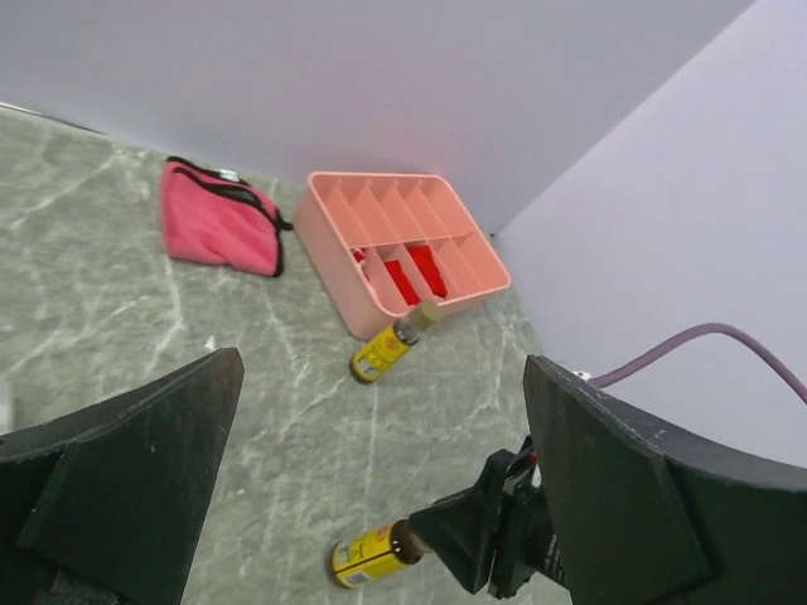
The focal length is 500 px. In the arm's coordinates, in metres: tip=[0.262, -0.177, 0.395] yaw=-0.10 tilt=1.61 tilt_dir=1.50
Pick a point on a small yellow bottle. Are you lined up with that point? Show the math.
Small yellow bottle: at (399, 337)
Spot straight below the gripper: (117, 595)
Offset right in the picture ≈ 0.180 m
Offset up in the picture ≈ 0.266 m
Picture right, in the arm's axes = (cos(yaw), sin(yaw)) = (cos(-0.10), sin(-0.10)) = (0.995, -0.100)
Picture up, in the arm's axes = (-sin(yaw), cos(yaw)) = (0.100, 0.995)
Move = offset right × picture right + offset up × picture up = 0.180 × (0.995, -0.100) + 0.266 × (0.100, 0.995) = (0.206, 0.247) m
Goal = tip + move = (0.262, -0.177) + (0.206, 0.247) = (0.468, 0.070) m
Length of the move = √(0.206² + 0.247²) = 0.322 m
Lined up (within 0.02 m)? 0.322 ≥ 0.02, so no
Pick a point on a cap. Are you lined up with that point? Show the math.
Cap: at (426, 314)
Spot straight below the gripper: (117, 595)
Offset right in the picture ≈ 0.185 m
Offset up in the picture ≈ 0.270 m
Picture right, in the arm's axes = (cos(yaw), sin(yaw)) = (cos(-0.10), sin(-0.10)) = (0.995, -0.100)
Picture up, in the arm's axes = (-sin(yaw), cos(yaw)) = (0.100, 0.995)
Move = offset right × picture right + offset up × picture up = 0.185 × (0.995, -0.100) + 0.270 × (0.100, 0.995) = (0.211, 0.250) m
Goal = tip + move = (0.262, -0.177) + (0.211, 0.250) = (0.473, 0.073) m
Length of the move = √(0.211² + 0.250²) = 0.327 m
Lined up (within 0.02 m)? 0.327 ≥ 0.02, so no
